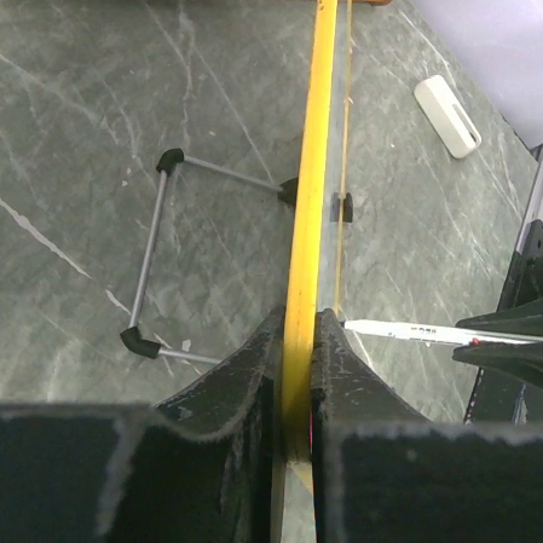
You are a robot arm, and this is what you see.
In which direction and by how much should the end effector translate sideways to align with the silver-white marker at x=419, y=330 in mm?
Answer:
right: 59
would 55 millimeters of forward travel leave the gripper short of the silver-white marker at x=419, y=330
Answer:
yes
